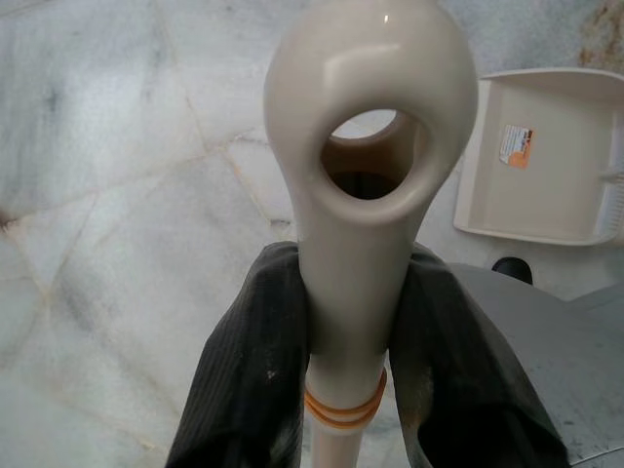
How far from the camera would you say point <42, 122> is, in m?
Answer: 0.646
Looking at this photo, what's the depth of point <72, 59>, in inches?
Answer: 25.1
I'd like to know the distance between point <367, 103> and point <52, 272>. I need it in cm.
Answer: 75.9
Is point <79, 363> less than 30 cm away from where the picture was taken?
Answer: no
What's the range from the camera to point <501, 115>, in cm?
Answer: 62.7
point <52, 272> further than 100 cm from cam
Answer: no
